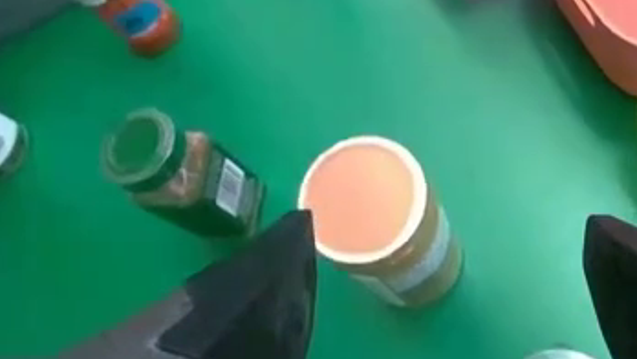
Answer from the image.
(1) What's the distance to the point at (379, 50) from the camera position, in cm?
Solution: 42.0 cm
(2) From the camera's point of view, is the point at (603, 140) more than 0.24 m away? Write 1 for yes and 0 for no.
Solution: 1
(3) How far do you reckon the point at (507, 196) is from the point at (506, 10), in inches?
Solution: 5.4 in
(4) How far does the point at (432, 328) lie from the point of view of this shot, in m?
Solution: 0.337 m
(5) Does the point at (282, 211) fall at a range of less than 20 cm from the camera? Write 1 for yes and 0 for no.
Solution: 0
